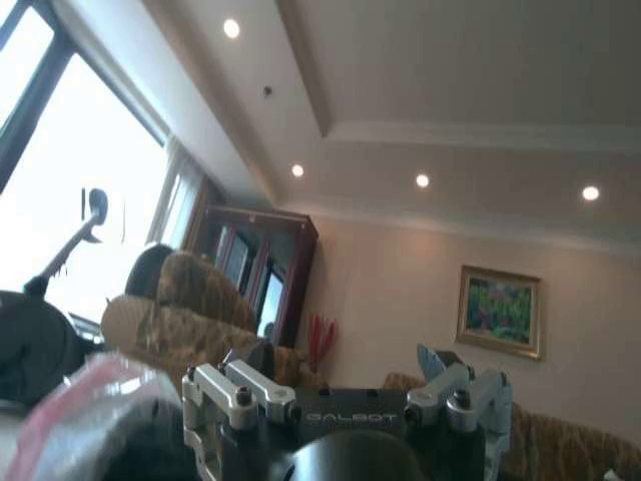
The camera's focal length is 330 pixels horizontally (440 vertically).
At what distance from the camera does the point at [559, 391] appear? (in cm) 287.9 cm.
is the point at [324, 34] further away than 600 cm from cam No.
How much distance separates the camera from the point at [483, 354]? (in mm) 3236 mm.
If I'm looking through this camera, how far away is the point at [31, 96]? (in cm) 278.9 cm.
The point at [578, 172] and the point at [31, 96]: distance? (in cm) 472.9 cm.
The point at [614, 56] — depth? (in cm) 212.0 cm.
